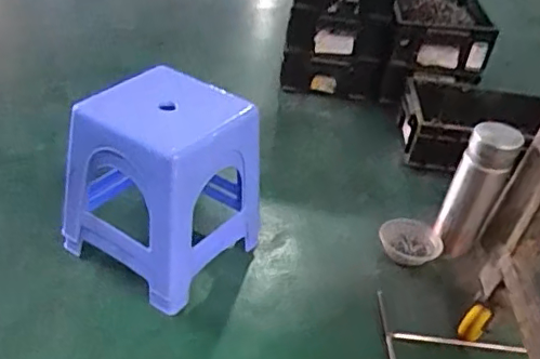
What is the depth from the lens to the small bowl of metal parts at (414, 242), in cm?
114.2
